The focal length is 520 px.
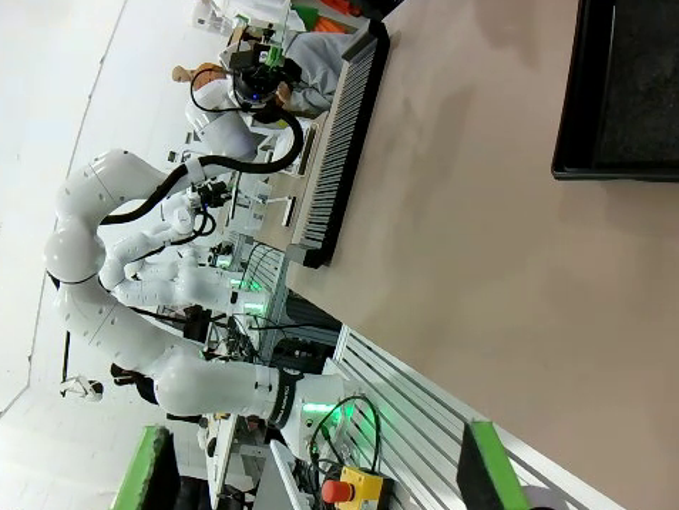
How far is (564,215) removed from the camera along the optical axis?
14.59 inches

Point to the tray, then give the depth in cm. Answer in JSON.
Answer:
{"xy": [641, 66], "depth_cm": 30.0}

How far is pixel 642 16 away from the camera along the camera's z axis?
303 millimetres

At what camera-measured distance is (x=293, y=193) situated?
216.1 cm

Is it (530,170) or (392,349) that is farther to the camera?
(392,349)

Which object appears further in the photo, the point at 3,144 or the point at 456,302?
the point at 3,144

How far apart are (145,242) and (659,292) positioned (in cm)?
206.6

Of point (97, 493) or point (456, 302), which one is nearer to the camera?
point (456, 302)

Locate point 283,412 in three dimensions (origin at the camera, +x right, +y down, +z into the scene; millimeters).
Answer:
(-113, 324, 1019)

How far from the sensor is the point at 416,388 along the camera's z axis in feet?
2.679

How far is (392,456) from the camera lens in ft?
2.646

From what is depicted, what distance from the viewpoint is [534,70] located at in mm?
448

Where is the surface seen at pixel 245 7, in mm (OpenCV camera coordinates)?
(-714, -1983, 3728)

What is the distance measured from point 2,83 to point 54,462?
3.663m

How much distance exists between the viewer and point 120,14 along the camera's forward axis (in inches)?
174.06

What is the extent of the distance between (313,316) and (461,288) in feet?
5.612

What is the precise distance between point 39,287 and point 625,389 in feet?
17.669

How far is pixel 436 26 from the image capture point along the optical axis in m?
0.715
